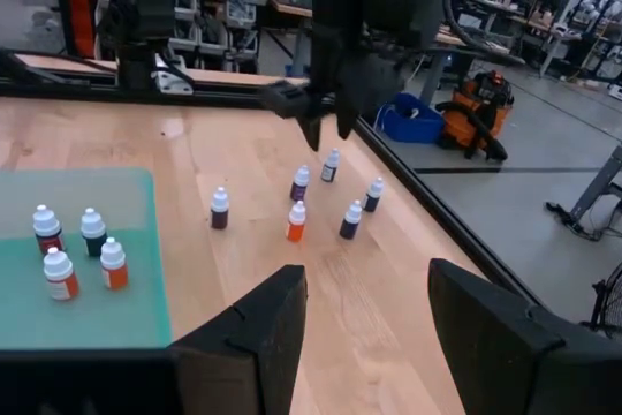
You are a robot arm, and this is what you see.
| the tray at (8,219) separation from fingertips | 36.7 cm |
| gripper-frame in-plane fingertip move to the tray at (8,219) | left 29.8 cm; down 6.7 cm |
